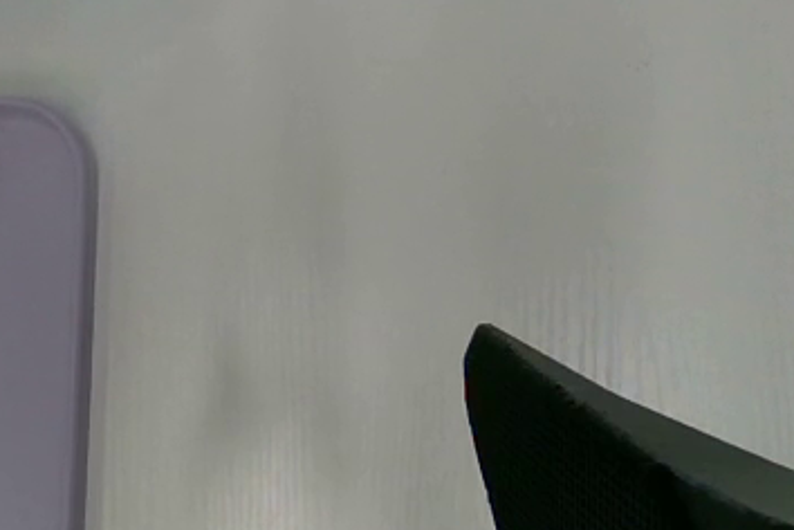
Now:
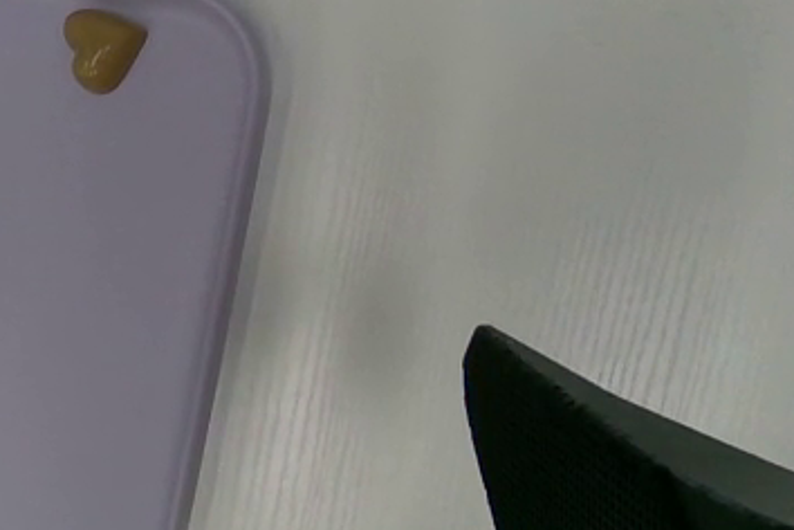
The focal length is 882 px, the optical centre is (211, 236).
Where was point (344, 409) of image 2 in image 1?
[198, 430]
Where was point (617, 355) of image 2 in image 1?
[412, 338]
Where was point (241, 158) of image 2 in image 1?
[78, 231]
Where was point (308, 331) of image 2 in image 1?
[157, 367]
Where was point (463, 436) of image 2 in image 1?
[300, 433]
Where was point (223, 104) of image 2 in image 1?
[58, 189]
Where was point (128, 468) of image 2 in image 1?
[20, 520]
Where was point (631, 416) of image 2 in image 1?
on the gripper
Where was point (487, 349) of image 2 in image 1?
on the gripper
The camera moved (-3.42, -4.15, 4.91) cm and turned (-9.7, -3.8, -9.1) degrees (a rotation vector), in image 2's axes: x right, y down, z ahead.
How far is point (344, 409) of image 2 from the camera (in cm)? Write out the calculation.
In image 1: (198, 430)
Lens distortion: small
Corrected for the turn = (198, 430) rotated by (9.7, 3.8, 9.1) degrees = (238, 278)
Shift in y = 278 - 409 = -131 px
Pixels from centre = 278 - 236 = 42 px
Depth = (focal length * move down - pixels from centre * move ahead) / shift = (882 * (-4.15) - 42 * 4.91) / (-131) = (-3660.3 - 206.22) / (-131) = -3866.52 / (-131) = 29.5 cm
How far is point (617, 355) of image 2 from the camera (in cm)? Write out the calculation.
In image 1: (412, 338)
Lens distortion: small
Corrected for the turn = (412, 338) rotated by (9.7, 3.8, 9.1) degrees = (465, 225)
Shift in x = 465 - 617 = -152 px
Pixels from centre = 465 - 211 = 254 px
Depth = (focal length * move right - pixels from centre * move ahead) / shift = (882 * (-3.42) - 254 * 4.91) / (-152) = (-3016.44 - 1247.14) / (-152) = -4263.58 / (-152) = 28.0 cm
